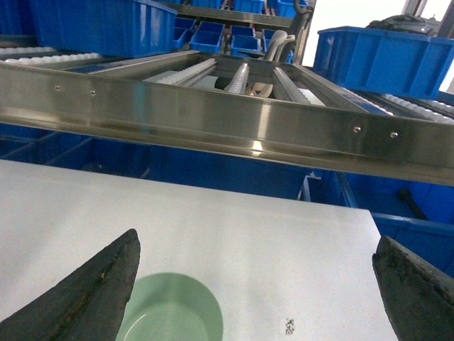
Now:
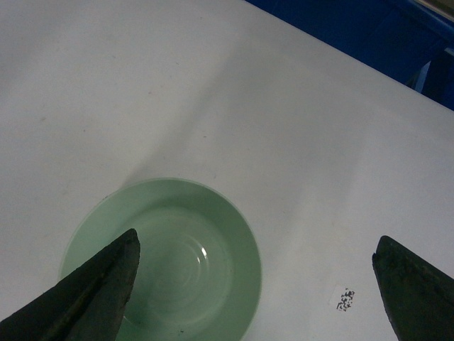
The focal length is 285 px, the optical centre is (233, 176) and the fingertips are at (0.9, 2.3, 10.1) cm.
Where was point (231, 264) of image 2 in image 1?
[205, 327]
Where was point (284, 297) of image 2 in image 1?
[248, 339]
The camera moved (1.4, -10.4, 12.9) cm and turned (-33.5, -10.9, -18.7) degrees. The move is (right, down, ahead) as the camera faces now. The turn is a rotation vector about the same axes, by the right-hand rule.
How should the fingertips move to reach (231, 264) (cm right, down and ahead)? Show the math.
Same point in image 1: (205, 327)
Lens distortion: small
Without the rotation = (205, 327) rotated by (33.5, 10.9, 18.7) degrees = (244, 144)
Disparity in y = 144 - 264 = -120 px
Pixels from centre = 144 - 176 = -32 px
Depth = (focal length × move down - pixels from centre × move ahead) / disparity = (285 × (-10.4) - (-32) × 12.9) / (-120) = (-2964 - (-412.8)) / (-120) = -2551.2 / (-120) = 21.3 cm
Right of the camera = (x - centre x) × depth / focal length = (231 - 233) × 21.3 / 285 = -0.1 cm
Down from the camera = (y - centre y) × depth / focal length = (264 - 176) × 21.3 / 285 = 6.6 cm
From the fingertips = (right, down, depth) - fingertips = (-0.1, 6.6, 21.3) - (0.9, 2.3, 10.1) = (-1.0, 4.3, 11.2) cm
Would the fingertips close on that exact spot? no
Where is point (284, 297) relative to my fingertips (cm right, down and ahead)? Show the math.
Same point in image 1: (248, 339)
Lens distortion: small
Without the rotation = (248, 339) rotated by (33.5, 10.9, 18.7) degrees = (277, 166)
Disparity in y = 166 - 297 = -131 px
Pixels from centre = 166 - 176 = -10 px
Depth = (focal length × move down - pixels from centre × move ahead) / disparity = (285 × (-10.4) - (-10) × 12.9) / (-131) = (-2964 - (-129)) / (-131) = -2835 / (-131) = 21.6 cm
Right of the camera = (x - centre x) × depth / focal length = (284 - 233) × 21.6 / 285 = 3.9 cm
Down from the camera = (y - centre y) × depth / focal length = (297 - 176) × 21.6 / 285 = 9.2 cm
From the fingertips = (right, down, depth) - fingertips = (3.9, 9.2, 21.6) - (0.9, 2.3, 10.1) = (3.0, 6.9, 11.5) cm
Would the fingertips close on that exact spot? no
